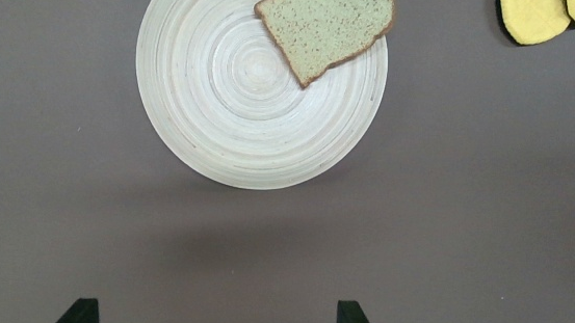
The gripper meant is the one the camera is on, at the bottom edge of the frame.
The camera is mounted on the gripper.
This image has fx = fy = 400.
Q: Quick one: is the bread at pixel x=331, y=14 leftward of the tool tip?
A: No
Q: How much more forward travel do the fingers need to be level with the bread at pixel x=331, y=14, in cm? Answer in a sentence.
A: Looking down the gripper's axis, the fingertips are behind the bread at pixel x=331, y=14 by 32.0 centimeters.
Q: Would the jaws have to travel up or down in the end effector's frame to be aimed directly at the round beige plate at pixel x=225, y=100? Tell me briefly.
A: You'd move up.
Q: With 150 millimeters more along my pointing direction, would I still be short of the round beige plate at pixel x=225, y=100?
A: Yes
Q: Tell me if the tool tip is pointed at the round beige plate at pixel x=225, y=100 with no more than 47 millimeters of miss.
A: No
